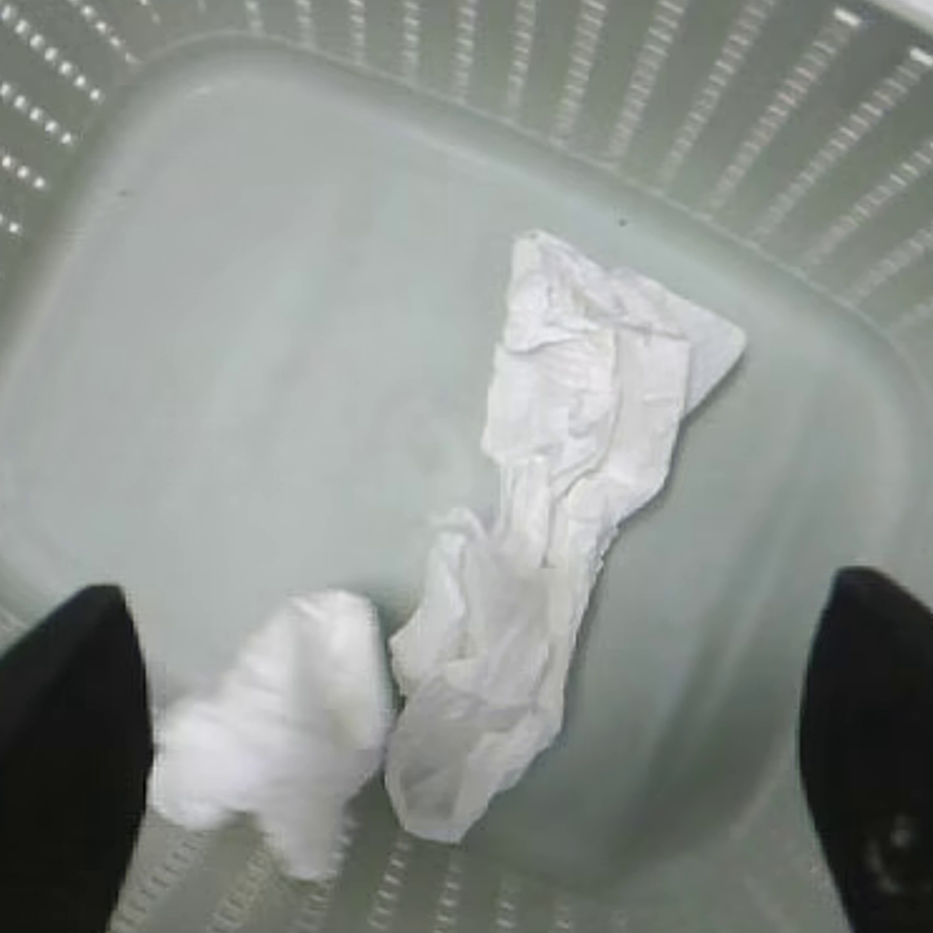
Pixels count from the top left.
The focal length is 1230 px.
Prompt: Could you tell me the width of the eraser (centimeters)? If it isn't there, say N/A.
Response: N/A

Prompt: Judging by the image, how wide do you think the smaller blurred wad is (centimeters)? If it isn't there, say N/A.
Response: 3.6 centimetres

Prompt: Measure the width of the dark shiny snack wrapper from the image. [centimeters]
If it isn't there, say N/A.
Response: N/A

